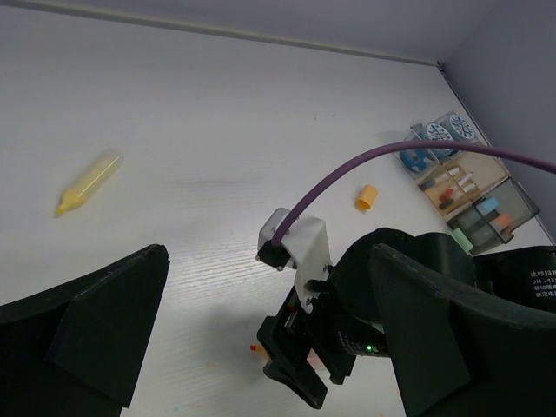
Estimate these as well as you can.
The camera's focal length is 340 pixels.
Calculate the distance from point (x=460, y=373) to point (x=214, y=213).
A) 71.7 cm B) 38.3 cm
B) 38.3 cm
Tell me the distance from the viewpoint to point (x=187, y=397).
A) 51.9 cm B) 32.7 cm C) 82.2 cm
B) 32.7 cm
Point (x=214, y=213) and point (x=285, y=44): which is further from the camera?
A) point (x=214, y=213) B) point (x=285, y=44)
B) point (x=285, y=44)
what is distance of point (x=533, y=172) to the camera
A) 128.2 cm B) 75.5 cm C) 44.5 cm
B) 75.5 cm
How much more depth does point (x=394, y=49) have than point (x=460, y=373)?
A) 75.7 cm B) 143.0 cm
A) 75.7 cm
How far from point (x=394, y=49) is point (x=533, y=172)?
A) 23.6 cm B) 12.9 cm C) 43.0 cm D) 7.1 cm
C) 43.0 cm
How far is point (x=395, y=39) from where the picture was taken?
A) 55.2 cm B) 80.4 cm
B) 80.4 cm
